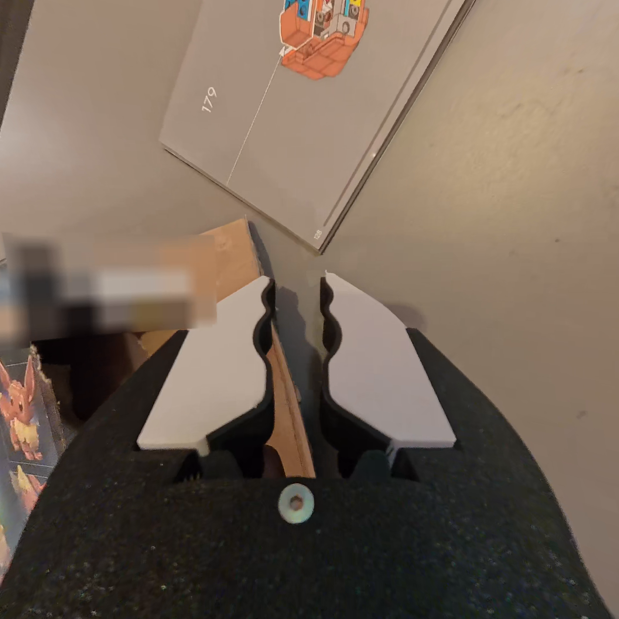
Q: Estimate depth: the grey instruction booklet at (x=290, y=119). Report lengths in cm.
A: 14.6 centimetres
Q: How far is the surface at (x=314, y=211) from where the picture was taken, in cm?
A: 15.2 centimetres
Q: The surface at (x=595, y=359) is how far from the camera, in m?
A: 0.125 metres
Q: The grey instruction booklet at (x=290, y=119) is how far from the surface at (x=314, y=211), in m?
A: 0.047 metres
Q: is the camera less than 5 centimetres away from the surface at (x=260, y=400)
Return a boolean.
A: false
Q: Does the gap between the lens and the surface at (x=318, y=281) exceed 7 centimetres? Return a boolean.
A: true
